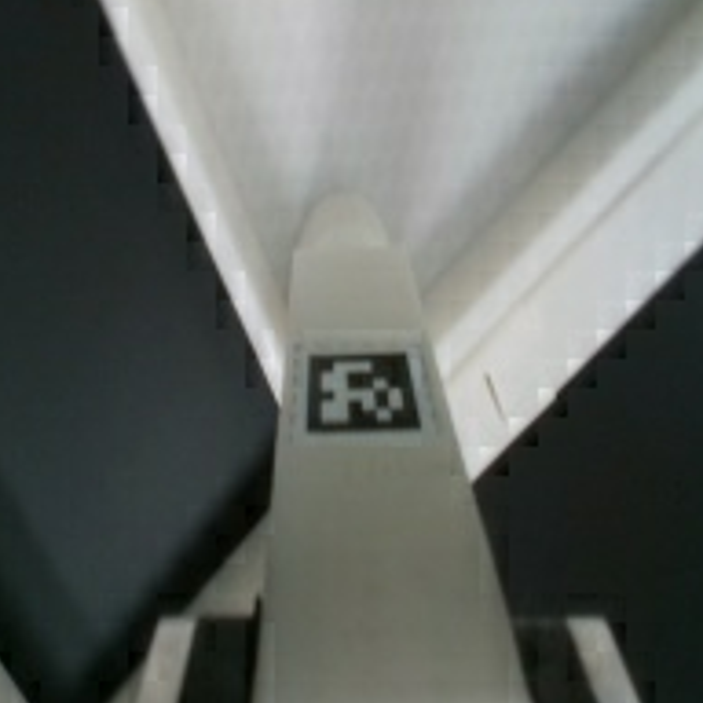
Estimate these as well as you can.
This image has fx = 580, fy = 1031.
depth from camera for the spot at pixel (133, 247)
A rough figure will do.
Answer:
Roughly 19 cm.
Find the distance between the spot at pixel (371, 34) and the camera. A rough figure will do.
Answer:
Roughly 18 cm.
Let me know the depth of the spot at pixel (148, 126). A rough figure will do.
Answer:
Roughly 18 cm.
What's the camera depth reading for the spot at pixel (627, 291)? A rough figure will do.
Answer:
Roughly 17 cm.
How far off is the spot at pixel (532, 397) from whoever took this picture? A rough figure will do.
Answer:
Roughly 18 cm.
